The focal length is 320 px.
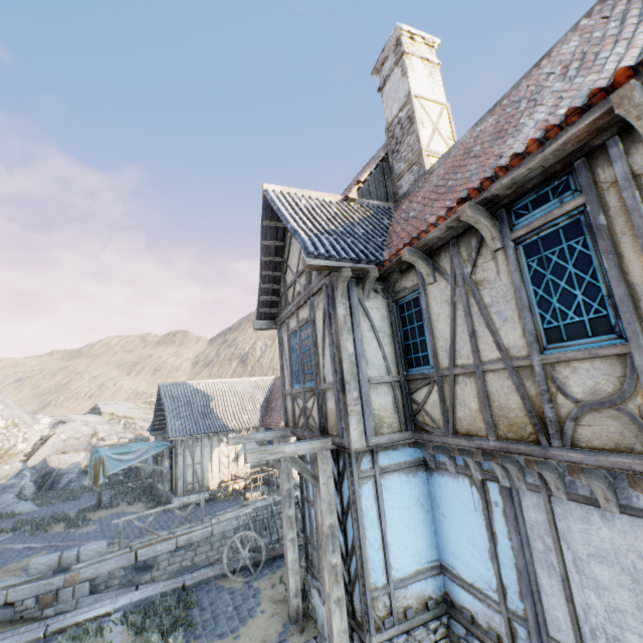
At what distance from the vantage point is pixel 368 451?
5.79 m

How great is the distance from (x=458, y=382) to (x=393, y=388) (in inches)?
49.9

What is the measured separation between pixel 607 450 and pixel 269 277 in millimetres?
7601

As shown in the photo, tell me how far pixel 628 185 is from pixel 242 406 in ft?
66.7

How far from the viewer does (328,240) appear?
5801 mm

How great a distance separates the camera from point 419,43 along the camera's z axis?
932 cm

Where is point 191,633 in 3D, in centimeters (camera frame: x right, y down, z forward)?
(-290, 695, 716)

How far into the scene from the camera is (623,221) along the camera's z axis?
2824 mm

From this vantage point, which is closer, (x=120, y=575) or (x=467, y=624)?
(x=467, y=624)

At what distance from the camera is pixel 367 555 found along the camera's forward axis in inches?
211

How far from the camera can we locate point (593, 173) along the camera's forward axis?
3.03 meters

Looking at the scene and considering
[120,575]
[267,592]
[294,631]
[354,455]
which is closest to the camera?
[354,455]

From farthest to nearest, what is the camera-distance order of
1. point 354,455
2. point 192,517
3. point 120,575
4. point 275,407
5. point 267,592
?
point 275,407 > point 192,517 > point 120,575 > point 267,592 > point 354,455

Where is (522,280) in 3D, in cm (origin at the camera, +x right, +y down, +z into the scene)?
(231, -47, 368)

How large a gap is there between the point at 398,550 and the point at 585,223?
562cm

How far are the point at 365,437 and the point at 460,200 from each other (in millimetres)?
3735

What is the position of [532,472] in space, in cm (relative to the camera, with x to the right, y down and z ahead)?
(275, 197, 419)

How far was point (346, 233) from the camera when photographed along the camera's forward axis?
21.0 ft

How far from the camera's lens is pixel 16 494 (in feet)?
65.4

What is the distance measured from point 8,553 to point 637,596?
19.3m

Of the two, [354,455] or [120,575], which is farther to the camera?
[120,575]

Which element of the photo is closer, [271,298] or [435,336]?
[435,336]

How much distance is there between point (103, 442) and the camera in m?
23.5
